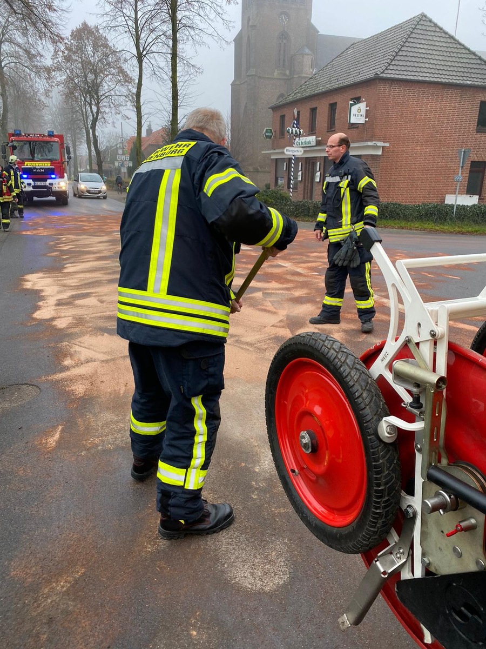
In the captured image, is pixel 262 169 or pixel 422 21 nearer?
pixel 422 21

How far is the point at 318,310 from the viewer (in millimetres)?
6551

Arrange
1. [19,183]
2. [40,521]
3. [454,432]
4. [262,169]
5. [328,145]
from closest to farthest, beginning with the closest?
[454,432] → [40,521] → [328,145] → [19,183] → [262,169]

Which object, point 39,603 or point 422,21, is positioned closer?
point 39,603

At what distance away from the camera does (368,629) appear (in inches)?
75.4

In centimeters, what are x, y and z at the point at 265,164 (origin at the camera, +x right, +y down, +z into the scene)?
(204, -1455, 4600)

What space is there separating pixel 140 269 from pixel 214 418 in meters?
0.78

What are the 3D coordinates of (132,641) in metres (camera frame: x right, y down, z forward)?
(-0.40, 1.16, 1.84)

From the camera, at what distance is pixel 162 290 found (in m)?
2.15

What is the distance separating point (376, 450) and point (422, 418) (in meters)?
0.15

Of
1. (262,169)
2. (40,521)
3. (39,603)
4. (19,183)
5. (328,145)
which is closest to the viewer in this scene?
(39,603)

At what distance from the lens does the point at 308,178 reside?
2970 centimetres

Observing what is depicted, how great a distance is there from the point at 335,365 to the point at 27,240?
13.2 meters

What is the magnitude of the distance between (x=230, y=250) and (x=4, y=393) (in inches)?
104

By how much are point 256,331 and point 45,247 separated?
836cm

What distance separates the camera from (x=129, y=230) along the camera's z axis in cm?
227

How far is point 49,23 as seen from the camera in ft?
44.3

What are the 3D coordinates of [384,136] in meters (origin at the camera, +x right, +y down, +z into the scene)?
(6.40, -8.53, 22.86)

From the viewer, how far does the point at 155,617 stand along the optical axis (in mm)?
1944

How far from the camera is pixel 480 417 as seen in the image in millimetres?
1219

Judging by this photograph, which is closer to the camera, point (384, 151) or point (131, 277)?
point (131, 277)

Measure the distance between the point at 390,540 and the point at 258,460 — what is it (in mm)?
1620

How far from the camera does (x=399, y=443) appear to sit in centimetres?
152
